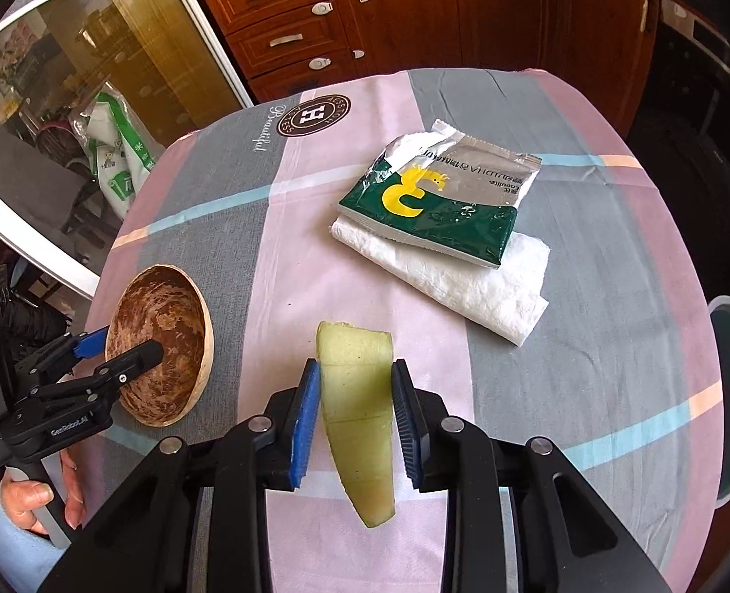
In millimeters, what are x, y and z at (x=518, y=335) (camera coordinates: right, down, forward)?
(78, 20, 137)

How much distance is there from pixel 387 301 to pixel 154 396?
0.569 feet

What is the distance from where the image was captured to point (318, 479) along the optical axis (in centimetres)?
13.4

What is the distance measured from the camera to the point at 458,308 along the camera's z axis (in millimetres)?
152

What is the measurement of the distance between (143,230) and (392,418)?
1.048 feet

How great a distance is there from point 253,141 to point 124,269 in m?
0.198

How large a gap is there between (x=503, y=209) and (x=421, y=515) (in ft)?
0.572

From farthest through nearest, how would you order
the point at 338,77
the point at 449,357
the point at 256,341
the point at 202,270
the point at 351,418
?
1. the point at 338,77
2. the point at 202,270
3. the point at 256,341
4. the point at 449,357
5. the point at 351,418

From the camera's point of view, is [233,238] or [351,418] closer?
[351,418]

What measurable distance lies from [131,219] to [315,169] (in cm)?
26.0

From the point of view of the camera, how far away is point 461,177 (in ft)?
0.612

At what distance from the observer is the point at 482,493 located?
2.00 inches

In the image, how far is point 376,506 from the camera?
0.102 meters

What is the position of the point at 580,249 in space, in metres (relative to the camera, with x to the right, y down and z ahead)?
(0.139, -0.030, 0.155)

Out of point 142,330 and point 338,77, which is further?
point 338,77

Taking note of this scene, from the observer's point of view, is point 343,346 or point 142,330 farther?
point 142,330

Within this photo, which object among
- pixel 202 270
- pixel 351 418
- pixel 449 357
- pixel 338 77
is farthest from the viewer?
pixel 338 77

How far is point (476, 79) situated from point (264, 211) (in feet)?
0.893

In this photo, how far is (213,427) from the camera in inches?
6.15

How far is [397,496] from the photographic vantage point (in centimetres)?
12.3

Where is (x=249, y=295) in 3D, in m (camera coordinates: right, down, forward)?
(-0.077, -0.001, 0.190)

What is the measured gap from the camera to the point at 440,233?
0.165 metres

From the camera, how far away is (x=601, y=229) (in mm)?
156
